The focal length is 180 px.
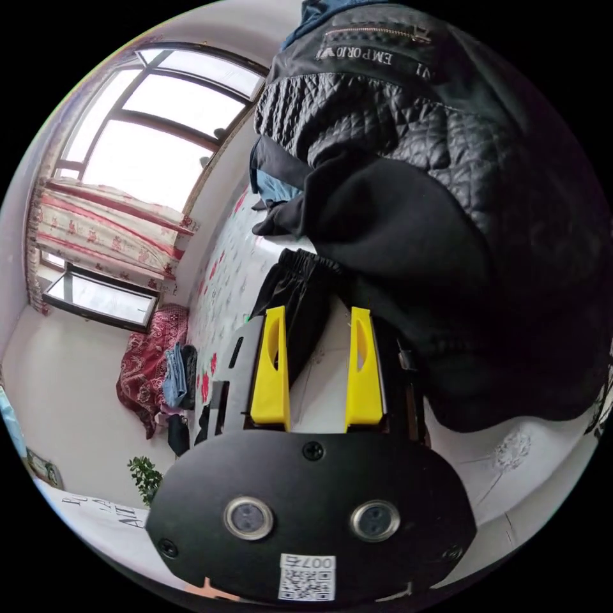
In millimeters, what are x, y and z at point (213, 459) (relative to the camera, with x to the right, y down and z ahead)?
(-29, 46, 40)

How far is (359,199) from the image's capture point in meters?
0.128

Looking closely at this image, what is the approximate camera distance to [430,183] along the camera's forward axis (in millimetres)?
63

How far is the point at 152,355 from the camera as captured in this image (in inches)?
52.00

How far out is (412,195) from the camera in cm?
8.0

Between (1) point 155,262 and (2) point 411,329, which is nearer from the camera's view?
(2) point 411,329

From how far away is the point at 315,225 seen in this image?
200mm

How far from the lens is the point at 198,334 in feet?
3.524

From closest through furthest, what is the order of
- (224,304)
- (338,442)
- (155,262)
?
1. (338,442)
2. (224,304)
3. (155,262)

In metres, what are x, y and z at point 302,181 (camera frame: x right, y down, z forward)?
(-0.008, -0.203, 0.236)

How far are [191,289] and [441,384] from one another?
231.8 centimetres

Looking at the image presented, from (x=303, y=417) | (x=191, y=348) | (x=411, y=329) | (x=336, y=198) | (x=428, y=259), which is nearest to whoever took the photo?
(x=428, y=259)

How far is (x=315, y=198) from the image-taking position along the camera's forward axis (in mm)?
169

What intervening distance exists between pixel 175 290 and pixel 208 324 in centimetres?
139.5

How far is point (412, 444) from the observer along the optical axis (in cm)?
4.2

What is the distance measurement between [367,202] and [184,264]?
2.105 m

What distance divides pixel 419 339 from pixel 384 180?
0.111 meters

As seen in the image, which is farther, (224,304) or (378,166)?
(224,304)

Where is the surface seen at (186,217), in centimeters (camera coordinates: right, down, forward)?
(-118.2, -93.0, 138.2)

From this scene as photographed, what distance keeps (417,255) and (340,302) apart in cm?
15.1

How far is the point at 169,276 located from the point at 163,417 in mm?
1423

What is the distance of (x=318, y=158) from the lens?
143 millimetres
